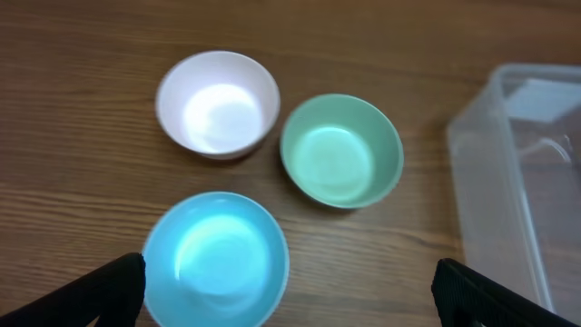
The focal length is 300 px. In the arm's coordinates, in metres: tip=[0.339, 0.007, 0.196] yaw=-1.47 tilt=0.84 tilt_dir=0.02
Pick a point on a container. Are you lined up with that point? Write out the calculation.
Container: pixel (519, 116)
Spot straight below the gripper: (270, 276)
Error right in the image ~ 0.281 m
Error up in the image ~ 0.174 m
Image right, in the arm's axes = (cos(yaw), sin(yaw)) = (cos(-1.47), sin(-1.47)) = (0.101, -0.995)
Image up, in the arm's axes = (-sin(yaw), cos(yaw)) = (0.995, 0.101)
Move = error right * image right + error up * image up = 0.281 * (0.101, -0.995) + 0.174 * (0.995, 0.101) = (0.202, -0.262) m
Target = tip + move = (0.339, 0.007) + (0.202, -0.262) = (0.541, -0.255) m
Length of the move = sqrt(0.202**2 + (-0.262)**2) = 0.331 m
Lined up (within 0.02 m)? 0.331 >= 0.02, so no
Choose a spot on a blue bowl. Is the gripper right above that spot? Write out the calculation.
Blue bowl: pixel (216, 249)
Spot straight below the gripper: (270, 276)
Error right in the image ~ -0.053 m
Error up in the image ~ 0.024 m
Image right, in the arm's axes = (cos(yaw), sin(yaw)) = (cos(-1.47), sin(-1.47)) = (0.101, -0.995)
Image up, in the arm's axes = (-sin(yaw), cos(yaw)) = (0.995, 0.101)
Move = error right * image right + error up * image up = -0.053 * (0.101, -0.995) + 0.024 * (0.995, 0.101) = (0.019, 0.055) m
Target = tip + move = (0.339, 0.007) + (0.019, 0.055) = (0.358, 0.062) m
Length of the move = sqrt(0.019**2 + 0.055**2) = 0.058 m
Lined up (within 0.02 m)? 0.058 >= 0.02, so no
